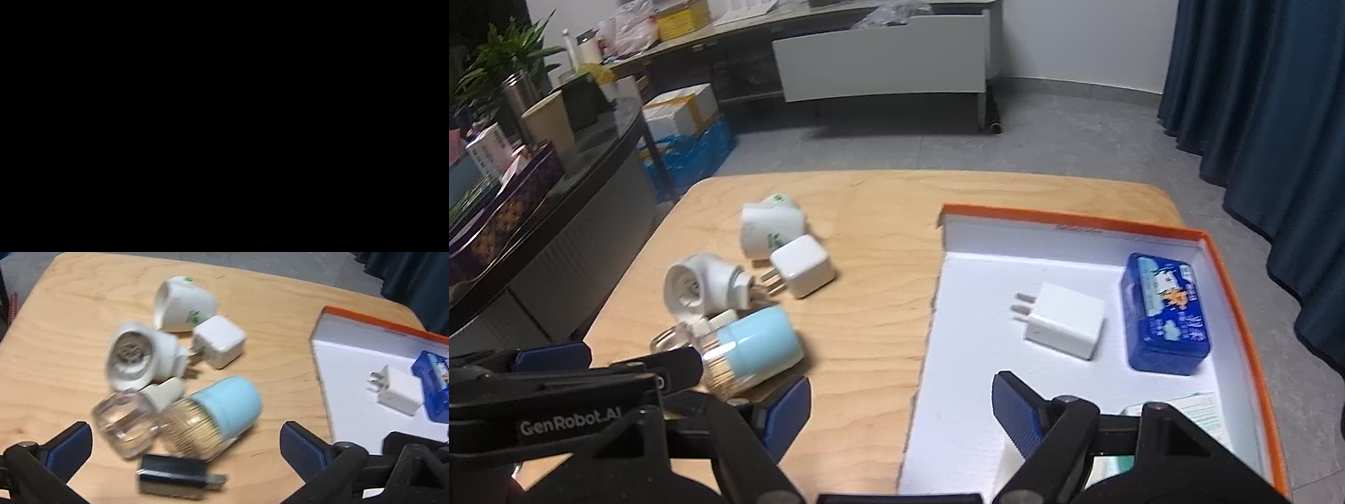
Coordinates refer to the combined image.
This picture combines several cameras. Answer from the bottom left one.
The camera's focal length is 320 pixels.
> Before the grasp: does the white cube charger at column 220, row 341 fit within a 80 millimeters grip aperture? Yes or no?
yes
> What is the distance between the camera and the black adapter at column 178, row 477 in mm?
about 194 millimeters
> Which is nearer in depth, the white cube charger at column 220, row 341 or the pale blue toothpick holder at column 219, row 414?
the pale blue toothpick holder
